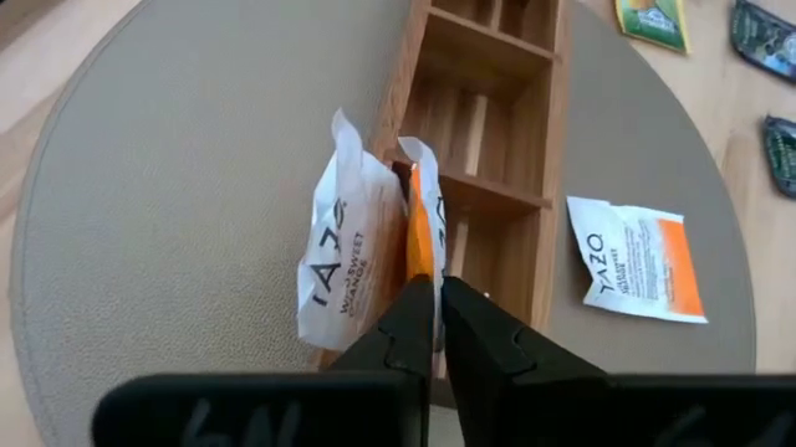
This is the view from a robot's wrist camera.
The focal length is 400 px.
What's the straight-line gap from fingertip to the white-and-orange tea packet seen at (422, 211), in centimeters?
2.4
